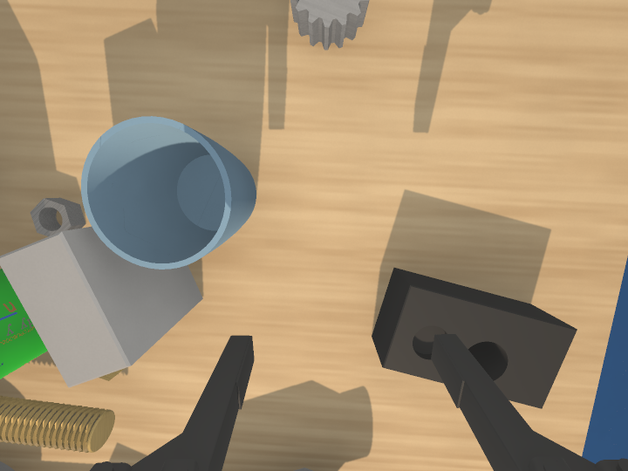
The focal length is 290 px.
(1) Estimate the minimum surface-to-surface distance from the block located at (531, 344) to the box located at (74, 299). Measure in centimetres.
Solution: 10.0 cm
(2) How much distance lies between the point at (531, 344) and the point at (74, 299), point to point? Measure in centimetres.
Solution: 19.0 cm
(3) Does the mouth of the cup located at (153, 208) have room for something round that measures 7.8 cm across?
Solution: no
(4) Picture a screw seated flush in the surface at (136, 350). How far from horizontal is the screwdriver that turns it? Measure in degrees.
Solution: 0 deg
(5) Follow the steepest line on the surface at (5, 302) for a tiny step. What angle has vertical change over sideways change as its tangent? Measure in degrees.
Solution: 90 deg
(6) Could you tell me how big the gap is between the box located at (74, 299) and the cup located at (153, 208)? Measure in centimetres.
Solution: 0.5 cm
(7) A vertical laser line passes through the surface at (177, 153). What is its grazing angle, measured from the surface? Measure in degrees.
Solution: 5 deg
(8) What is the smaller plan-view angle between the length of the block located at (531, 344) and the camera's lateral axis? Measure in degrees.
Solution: 15 deg
